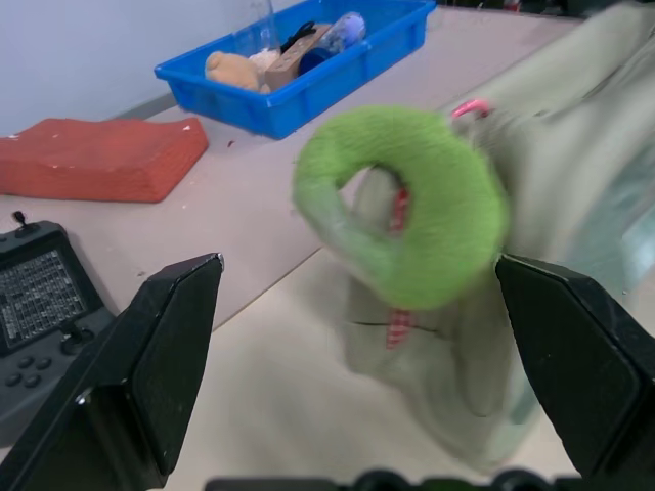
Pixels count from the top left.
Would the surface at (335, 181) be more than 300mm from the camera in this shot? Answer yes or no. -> No.
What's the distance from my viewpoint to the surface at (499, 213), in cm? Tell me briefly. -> Looking through the camera, the surface at (499, 213) is about 10.6cm away.
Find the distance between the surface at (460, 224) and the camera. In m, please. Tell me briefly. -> The surface at (460, 224) has a depth from the camera of 0.104m.
